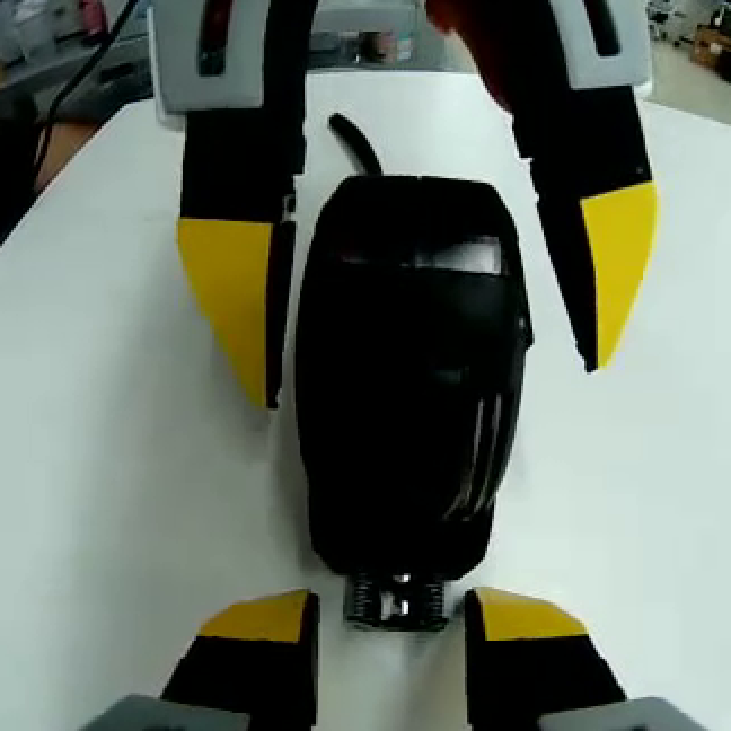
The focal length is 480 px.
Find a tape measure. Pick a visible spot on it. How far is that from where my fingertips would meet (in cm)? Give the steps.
Where the fingertips would meet: pixel (414, 583), depth ~ 12.5 cm
Tape measure: pixel (416, 366), depth ~ 8.3 cm
Forward = object depth - fingertip depth = 8.3 - 12.5 = -4.2 cm
Right of the fingertips ~ -0.1 cm
Down from the fingertips ~ -6.1 cm
Distance = sqrt(forward**2 + right**2 + down**2) = sqrt((-4.2)**2 + (-0.1)**2 + (-6.1)**2) = 7.4 cm
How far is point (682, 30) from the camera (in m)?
3.221
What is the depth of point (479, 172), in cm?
25.5
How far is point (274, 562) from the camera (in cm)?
13.2
